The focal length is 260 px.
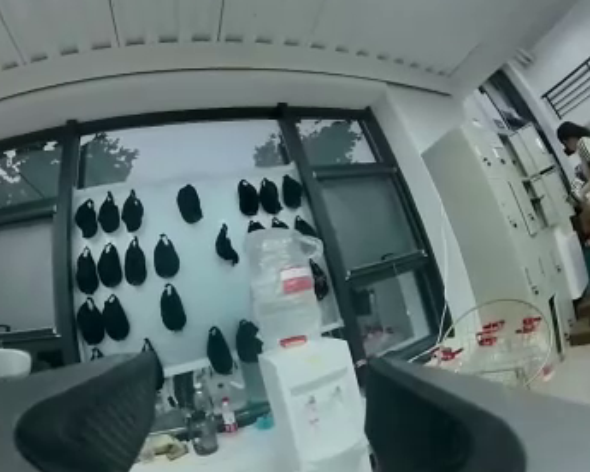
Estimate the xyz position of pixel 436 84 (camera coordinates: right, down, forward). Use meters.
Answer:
(1.536, -1.578, 2.401)

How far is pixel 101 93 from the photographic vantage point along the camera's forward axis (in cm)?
124.7

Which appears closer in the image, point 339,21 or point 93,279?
point 93,279

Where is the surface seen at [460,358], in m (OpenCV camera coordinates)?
(0.934, 0.665, 1.266)

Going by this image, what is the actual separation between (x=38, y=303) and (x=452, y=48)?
387.0 cm

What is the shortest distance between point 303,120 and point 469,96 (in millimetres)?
2042

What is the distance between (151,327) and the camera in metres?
1.26

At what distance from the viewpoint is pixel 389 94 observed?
207.8cm

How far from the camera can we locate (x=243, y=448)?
3.397ft

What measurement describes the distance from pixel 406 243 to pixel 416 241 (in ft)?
0.37

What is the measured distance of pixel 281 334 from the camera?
951 millimetres

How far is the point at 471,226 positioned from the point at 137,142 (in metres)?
2.39

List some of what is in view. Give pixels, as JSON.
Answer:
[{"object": "clear water bottle", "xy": [283, 267]}]

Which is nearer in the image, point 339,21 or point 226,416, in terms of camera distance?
point 226,416

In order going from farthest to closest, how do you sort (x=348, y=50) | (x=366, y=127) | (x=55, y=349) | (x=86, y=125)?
(x=366, y=127), (x=348, y=50), (x=86, y=125), (x=55, y=349)

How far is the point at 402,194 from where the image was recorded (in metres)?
2.10

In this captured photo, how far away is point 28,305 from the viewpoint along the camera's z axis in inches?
38.66

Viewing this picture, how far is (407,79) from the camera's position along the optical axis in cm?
220.9
